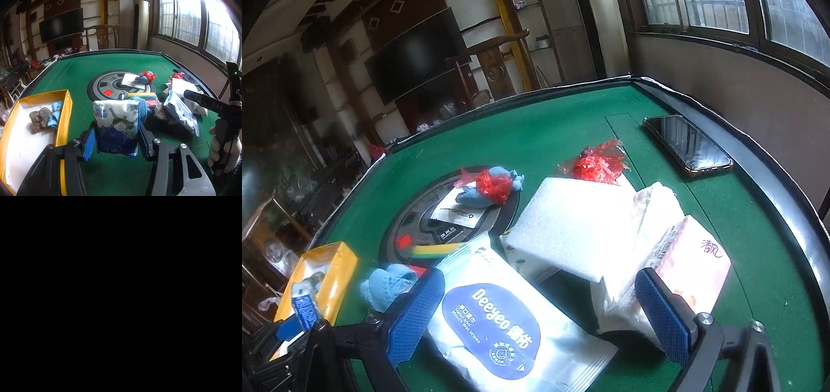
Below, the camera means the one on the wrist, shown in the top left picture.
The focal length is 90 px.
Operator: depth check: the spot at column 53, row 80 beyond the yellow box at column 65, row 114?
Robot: yep
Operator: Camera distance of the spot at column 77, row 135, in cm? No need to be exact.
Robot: 18
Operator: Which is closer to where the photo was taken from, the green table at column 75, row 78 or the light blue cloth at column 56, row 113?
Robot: light blue cloth
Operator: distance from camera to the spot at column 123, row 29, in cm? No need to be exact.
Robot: 173
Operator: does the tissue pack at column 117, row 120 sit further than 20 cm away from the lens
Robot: nope
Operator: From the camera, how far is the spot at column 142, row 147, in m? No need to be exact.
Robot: 0.08
